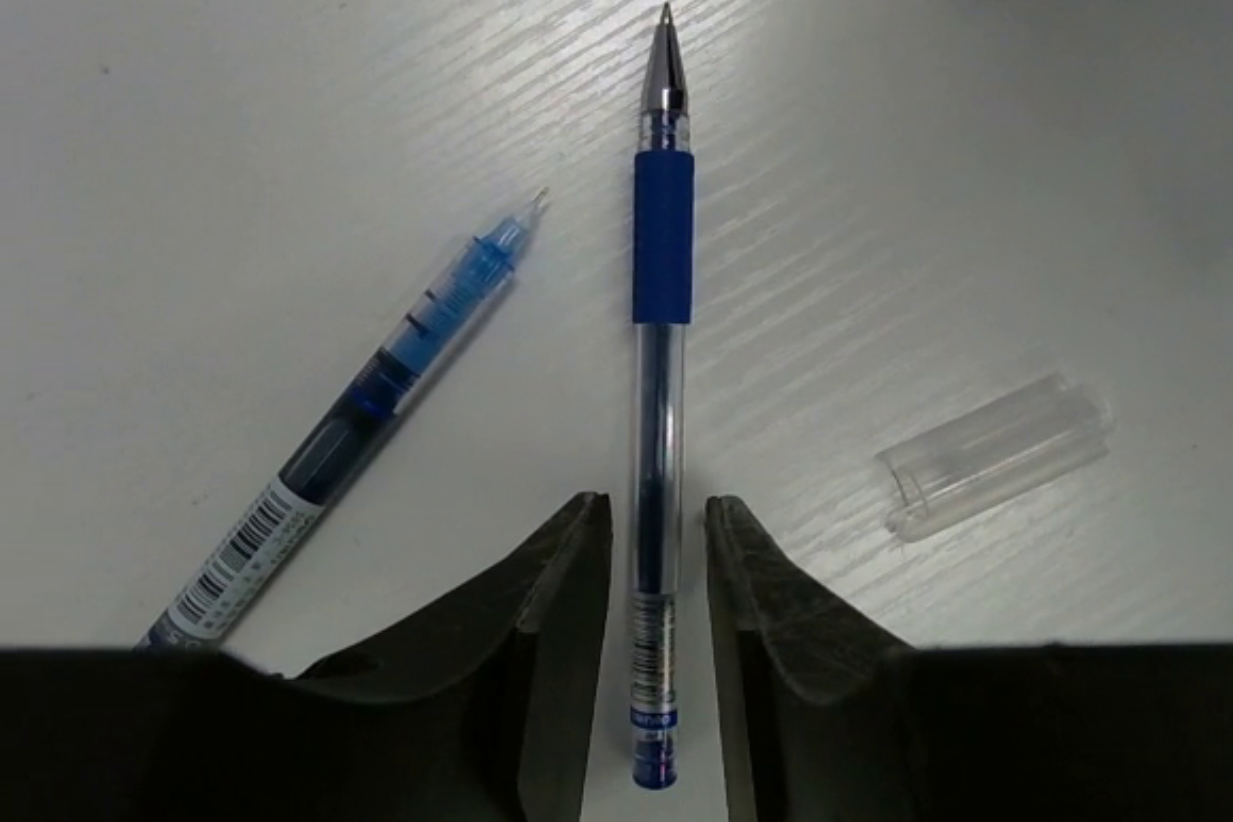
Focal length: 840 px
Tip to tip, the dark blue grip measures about 0.029 metres.
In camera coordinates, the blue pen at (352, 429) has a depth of 0.139 metres.
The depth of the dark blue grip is 0.141 metres.
